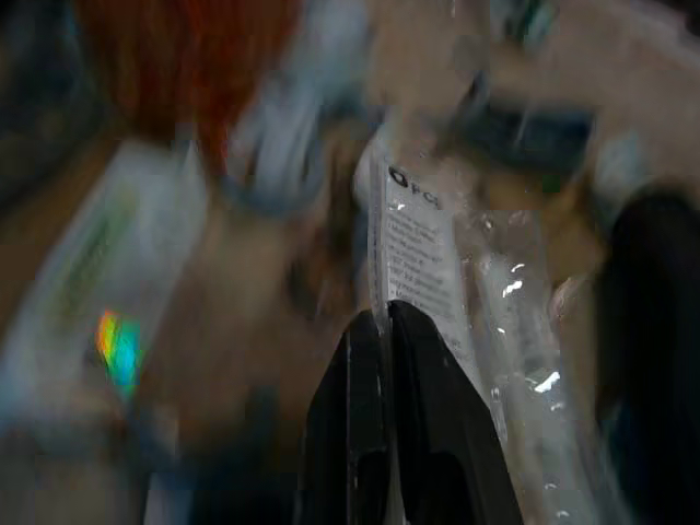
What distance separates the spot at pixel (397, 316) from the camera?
9.4 cm.
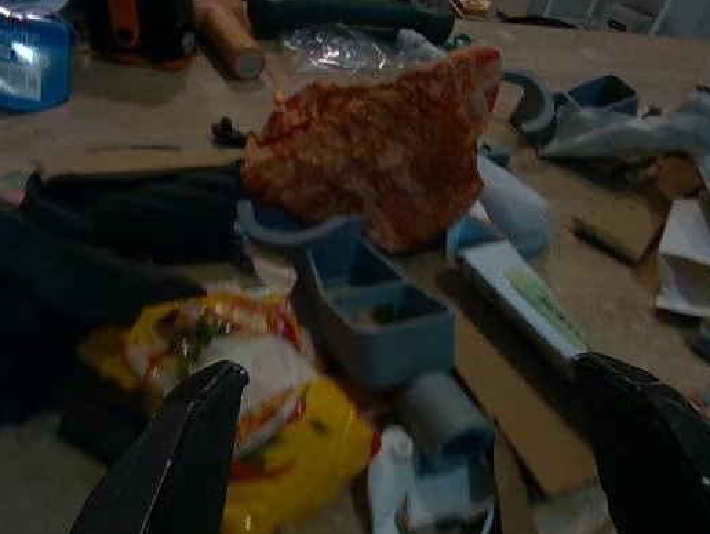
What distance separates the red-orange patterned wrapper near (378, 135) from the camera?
30.9 cm.
